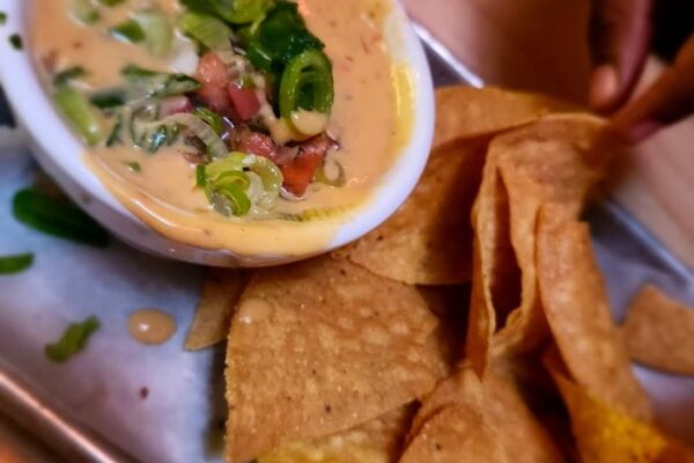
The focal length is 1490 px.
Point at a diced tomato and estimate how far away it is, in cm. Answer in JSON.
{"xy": [305, 164], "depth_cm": 39.3}
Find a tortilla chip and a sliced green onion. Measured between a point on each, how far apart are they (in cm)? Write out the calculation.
Tortilla chip: pixel (514, 223), depth ≈ 43.6 cm
Sliced green onion: pixel (57, 218), depth ≈ 42.1 cm
Offset in the image plane ≈ 13.1 cm
Depth offset = 43.6 - 42.1 = 1.5 cm
Distance = sqrt(offset in the image plane^2 + depth offset^2) = sqrt(13.1^2 + 1.5^2) = 13.2 cm
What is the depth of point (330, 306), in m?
0.43
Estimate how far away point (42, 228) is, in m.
0.42
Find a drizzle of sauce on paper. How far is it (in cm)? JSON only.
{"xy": [150, 326], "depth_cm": 42.5}
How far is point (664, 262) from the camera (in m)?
0.50
